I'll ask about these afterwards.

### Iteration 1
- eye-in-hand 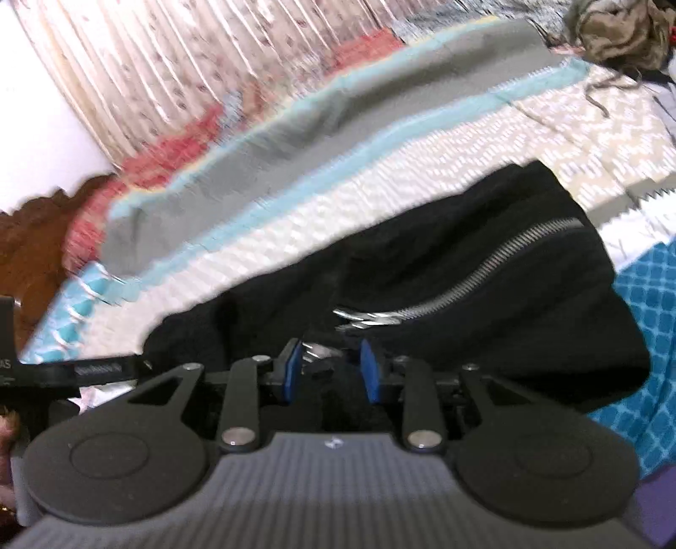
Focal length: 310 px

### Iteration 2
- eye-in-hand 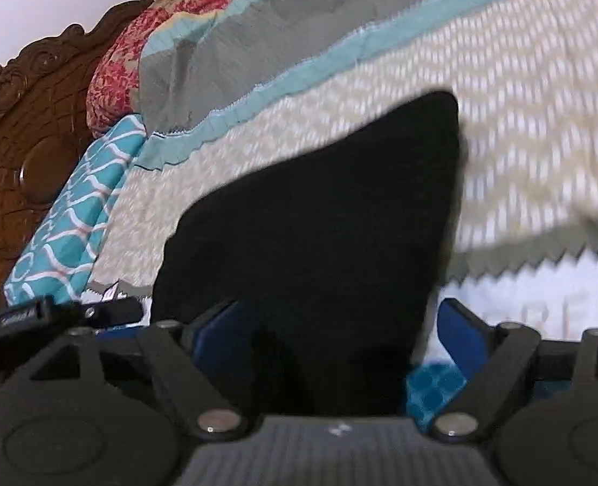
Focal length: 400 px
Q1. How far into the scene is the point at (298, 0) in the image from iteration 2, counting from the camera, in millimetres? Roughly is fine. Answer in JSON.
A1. {"value_mm": 639}

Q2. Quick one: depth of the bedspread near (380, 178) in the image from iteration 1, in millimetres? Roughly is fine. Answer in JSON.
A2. {"value_mm": 392}

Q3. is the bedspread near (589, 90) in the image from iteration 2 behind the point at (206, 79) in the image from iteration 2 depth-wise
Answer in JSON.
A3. {"value": false}

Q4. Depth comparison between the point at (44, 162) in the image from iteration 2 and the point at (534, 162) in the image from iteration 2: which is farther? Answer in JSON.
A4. {"value": "point at (44, 162) in the image from iteration 2"}

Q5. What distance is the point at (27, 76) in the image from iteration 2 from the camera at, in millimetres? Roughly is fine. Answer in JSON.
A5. {"value_mm": 975}

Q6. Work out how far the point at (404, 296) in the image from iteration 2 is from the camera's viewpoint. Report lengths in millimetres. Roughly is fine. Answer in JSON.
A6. {"value_mm": 180}

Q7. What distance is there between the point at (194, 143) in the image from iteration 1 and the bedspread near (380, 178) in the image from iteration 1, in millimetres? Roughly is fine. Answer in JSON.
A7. {"value_mm": 920}

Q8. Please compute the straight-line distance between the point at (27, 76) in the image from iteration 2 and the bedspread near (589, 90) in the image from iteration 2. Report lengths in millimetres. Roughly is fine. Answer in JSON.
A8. {"value_mm": 1368}

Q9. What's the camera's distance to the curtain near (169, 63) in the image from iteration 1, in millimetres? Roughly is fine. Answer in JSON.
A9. {"value_mm": 1049}

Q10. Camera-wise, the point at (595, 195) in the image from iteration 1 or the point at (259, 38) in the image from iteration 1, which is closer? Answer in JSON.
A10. {"value": "point at (595, 195) in the image from iteration 1"}

